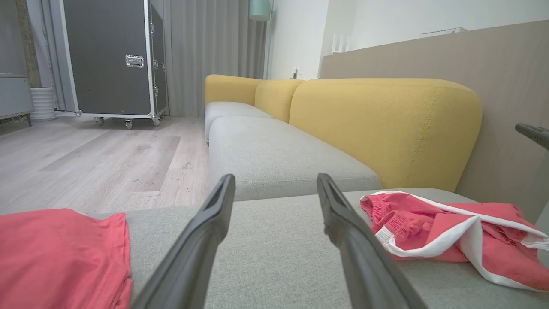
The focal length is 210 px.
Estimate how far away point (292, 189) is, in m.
0.621
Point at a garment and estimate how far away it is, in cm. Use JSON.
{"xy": [479, 233], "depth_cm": 25.4}
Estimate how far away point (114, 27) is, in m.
1.838
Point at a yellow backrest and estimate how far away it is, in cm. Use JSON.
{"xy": [401, 122], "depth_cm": 72.5}
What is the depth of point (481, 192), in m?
0.750
